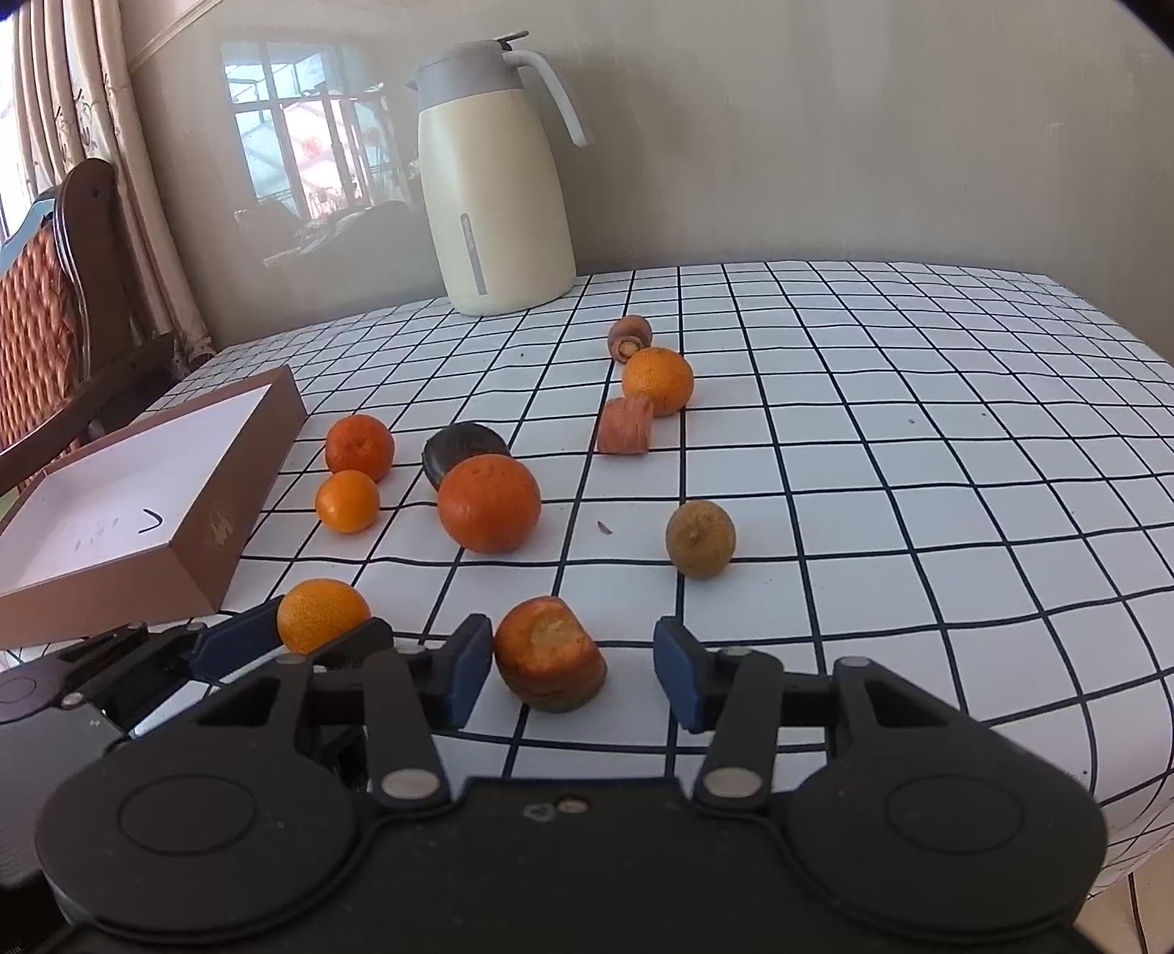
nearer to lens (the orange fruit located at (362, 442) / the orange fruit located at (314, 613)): orange fruit located at (314, 613)
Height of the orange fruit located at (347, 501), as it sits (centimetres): 2.7
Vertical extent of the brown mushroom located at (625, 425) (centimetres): 2.6
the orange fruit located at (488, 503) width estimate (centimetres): 4.2
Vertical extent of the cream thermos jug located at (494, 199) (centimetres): 25.6
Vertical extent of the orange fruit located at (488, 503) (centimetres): 3.6
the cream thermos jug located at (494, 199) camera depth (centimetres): 43.6
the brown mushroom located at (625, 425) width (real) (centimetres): 2.5
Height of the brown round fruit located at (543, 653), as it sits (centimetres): 3.1
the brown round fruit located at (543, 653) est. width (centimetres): 2.8
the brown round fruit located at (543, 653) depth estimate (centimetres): 15.3
